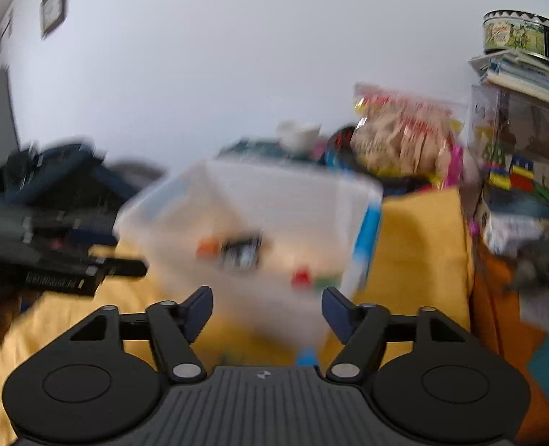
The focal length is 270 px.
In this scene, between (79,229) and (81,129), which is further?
(81,129)

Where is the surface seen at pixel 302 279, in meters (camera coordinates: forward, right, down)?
(0.347, 0.037, 0.073)

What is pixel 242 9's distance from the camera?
0.55 meters

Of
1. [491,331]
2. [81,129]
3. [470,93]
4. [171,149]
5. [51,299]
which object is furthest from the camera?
[81,129]

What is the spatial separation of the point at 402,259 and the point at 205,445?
1.254 feet

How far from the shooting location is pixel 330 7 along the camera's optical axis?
48.2 cm

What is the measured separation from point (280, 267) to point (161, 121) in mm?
735

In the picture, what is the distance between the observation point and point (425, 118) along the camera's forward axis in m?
0.44

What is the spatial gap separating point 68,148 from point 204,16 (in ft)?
2.21

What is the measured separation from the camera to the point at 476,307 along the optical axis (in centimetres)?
29.0

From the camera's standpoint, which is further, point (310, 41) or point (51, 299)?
point (310, 41)

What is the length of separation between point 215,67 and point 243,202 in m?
0.51

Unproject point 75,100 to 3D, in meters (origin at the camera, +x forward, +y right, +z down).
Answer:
(0.930, -0.950, -0.598)

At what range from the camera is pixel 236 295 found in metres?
0.24

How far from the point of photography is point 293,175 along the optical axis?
13.19 inches

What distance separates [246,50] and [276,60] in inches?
3.58

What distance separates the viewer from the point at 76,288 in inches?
5.35

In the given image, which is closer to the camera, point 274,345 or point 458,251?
point 274,345

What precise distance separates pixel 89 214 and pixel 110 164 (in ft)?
1.10

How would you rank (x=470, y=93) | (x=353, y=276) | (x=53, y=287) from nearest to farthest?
(x=53, y=287)
(x=353, y=276)
(x=470, y=93)

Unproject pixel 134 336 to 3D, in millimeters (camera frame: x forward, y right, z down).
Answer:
(78, -48, 39)

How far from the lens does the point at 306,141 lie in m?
0.57

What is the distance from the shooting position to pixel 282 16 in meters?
0.53
